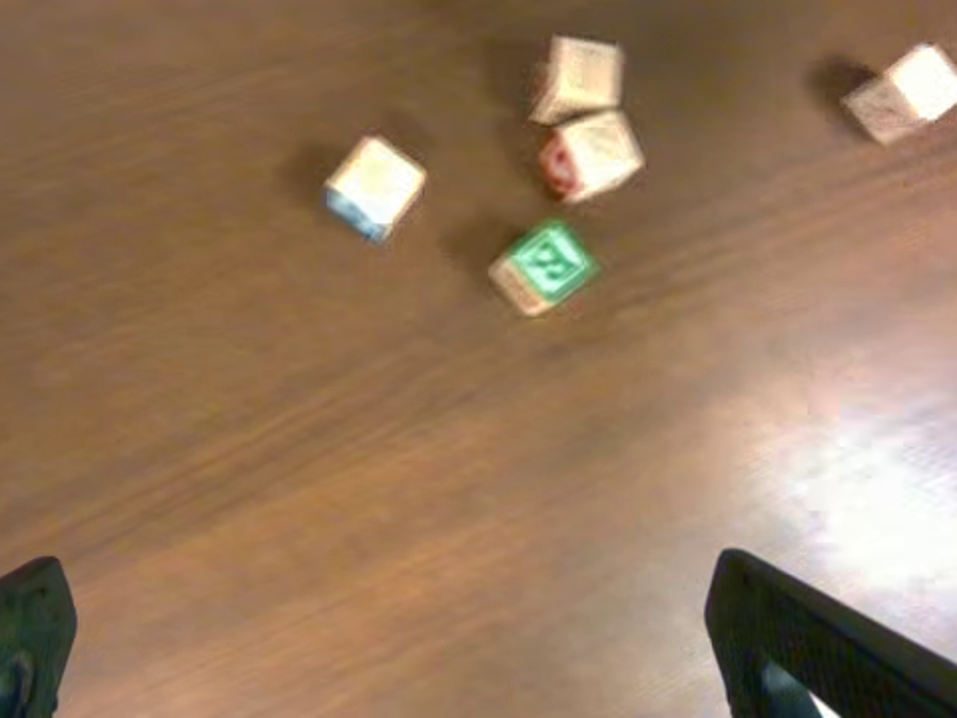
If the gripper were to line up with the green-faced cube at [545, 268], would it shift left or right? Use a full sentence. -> Relative to my fingers, the green-faced cube at [545, 268] is on my right.
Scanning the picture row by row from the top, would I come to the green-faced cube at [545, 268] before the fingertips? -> Yes.
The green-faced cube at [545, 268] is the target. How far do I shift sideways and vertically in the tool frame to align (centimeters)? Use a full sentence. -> To line the gripper up with the green-faced cube at [545, 268] in its own frame, it should move 6.9 cm right and 2.0 cm down.
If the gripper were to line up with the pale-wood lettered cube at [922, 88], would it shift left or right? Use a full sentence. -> Relative to my fingers, the pale-wood lettered cube at [922, 88] is on my right.
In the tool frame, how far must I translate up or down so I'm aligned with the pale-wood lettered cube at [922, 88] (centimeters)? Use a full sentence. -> The up/down offset of the pale-wood lettered cube at [922, 88] from the tool axis, in the gripper's own frame, is 5.3 cm up.
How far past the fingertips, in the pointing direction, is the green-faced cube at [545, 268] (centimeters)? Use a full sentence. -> Depth-wise, along the approach, the green-faced cube at [545, 268] lies in front of the fingers by 21.4 cm.
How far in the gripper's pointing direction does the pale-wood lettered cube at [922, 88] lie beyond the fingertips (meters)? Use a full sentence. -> Along the tool axis, the pale-wood lettered cube at [922, 88] sits beyond the tool tip by 0.282 m.
